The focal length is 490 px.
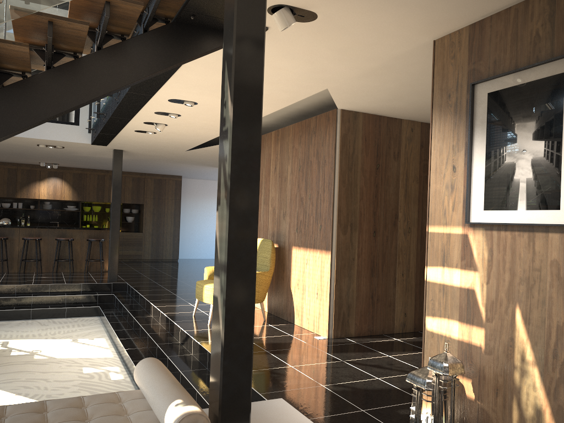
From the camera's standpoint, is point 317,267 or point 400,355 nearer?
point 400,355

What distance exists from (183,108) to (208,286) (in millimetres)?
2261

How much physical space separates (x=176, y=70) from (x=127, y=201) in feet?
36.0

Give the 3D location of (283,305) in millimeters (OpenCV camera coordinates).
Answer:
(27, 1204, 6741)

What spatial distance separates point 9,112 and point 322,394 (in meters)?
2.94

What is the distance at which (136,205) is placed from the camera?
15.6 meters

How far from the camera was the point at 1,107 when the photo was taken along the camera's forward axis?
288 cm

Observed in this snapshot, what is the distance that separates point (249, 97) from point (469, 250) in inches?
68.2

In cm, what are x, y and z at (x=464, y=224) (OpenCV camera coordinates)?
(120, 4, 321)

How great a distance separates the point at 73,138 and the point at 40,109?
671 centimetres

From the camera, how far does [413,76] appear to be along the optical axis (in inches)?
173

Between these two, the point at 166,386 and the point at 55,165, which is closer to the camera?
the point at 166,386

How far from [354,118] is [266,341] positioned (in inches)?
110

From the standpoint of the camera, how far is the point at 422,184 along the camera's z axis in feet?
20.6

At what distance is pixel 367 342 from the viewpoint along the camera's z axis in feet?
18.3

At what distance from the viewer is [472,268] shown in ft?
10.3

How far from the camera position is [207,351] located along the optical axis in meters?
4.99

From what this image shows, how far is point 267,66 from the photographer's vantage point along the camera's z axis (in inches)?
169

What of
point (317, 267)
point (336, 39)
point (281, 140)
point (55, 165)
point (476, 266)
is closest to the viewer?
point (476, 266)

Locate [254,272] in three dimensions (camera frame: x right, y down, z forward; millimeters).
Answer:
(-143, 287, 2562)

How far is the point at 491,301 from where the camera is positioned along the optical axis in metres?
2.99

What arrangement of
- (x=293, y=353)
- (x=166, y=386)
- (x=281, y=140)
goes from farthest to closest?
(x=281, y=140), (x=293, y=353), (x=166, y=386)
